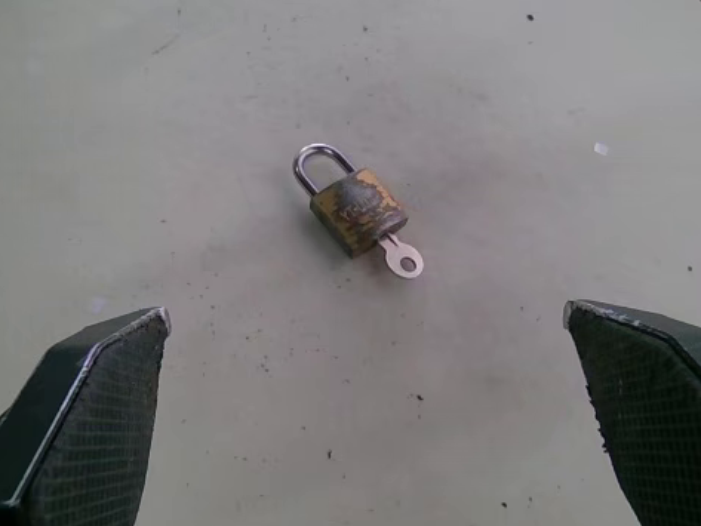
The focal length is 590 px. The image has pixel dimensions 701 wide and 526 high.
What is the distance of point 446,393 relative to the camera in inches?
6.62

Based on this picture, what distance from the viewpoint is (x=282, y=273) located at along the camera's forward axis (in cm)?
18.2

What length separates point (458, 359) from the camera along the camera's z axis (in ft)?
0.570

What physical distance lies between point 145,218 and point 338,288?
65 mm

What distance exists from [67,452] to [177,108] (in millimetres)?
163

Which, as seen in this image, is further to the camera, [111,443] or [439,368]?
[439,368]

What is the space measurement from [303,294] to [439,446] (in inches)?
2.35

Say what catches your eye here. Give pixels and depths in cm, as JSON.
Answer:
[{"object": "brass padlock", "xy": [354, 209], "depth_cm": 18.5}, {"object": "key", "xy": [400, 255], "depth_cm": 18.7}]

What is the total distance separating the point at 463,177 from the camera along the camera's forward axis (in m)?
0.208

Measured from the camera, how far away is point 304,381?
0.167m

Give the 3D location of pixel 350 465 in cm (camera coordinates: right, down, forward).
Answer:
(0.0, 5.4, 15.5)

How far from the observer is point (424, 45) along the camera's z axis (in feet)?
0.775

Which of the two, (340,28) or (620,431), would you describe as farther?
(340,28)

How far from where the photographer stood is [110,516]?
71 millimetres

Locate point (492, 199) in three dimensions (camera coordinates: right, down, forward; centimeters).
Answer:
(4.9, -2.2, 20.5)

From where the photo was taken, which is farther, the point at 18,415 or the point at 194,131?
the point at 194,131

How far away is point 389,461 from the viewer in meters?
0.156
